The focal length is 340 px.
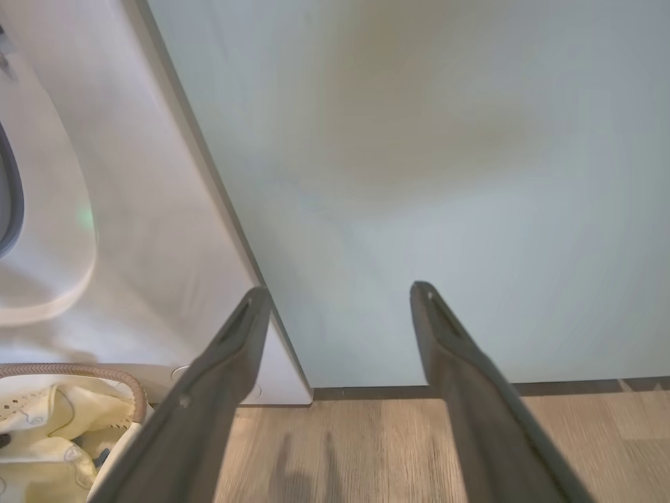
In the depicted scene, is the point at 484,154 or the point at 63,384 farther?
the point at 63,384

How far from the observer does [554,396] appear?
1.458ft

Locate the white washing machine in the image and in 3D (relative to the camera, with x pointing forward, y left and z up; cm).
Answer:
[126,209], at (23.2, 14.2, 2.9)

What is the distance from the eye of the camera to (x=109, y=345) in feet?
1.205

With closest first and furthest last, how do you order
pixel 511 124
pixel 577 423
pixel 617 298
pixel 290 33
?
pixel 290 33 → pixel 511 124 → pixel 617 298 → pixel 577 423

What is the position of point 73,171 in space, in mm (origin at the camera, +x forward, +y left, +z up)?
(231, 178, 54)

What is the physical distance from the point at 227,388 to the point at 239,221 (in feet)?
0.569

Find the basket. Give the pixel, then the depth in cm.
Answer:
(56, 369), 41.3 cm

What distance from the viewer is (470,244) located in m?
0.240

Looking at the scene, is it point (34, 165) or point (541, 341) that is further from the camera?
point (541, 341)

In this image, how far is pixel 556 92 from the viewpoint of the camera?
167 millimetres

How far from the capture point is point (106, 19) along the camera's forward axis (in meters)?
0.153

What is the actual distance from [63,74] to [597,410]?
61.4cm

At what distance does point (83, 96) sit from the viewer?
0.590ft

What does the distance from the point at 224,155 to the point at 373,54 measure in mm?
99

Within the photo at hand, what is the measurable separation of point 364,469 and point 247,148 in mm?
398

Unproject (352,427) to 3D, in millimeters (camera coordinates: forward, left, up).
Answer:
(450, -22, -233)

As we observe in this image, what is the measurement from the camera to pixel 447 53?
6.22 inches

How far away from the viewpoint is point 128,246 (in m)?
0.258
